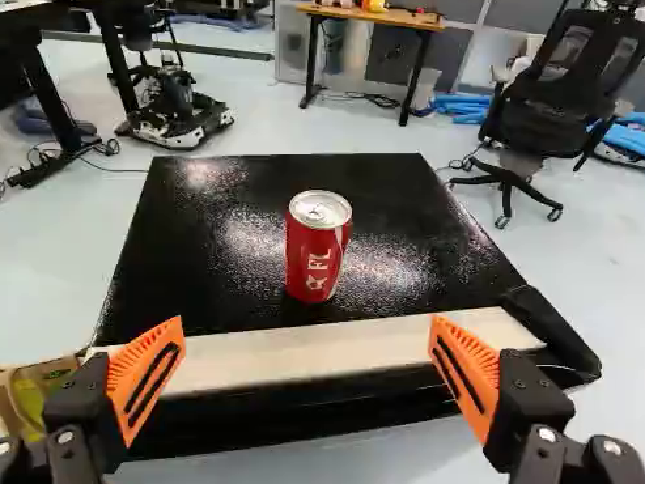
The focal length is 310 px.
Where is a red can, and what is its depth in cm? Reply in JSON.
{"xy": [315, 255], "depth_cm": 28.7}
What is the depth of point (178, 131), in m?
2.018
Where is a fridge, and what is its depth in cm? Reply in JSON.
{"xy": [395, 209], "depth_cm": 45.7}
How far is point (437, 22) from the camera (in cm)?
223.2
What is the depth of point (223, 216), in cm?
42.4
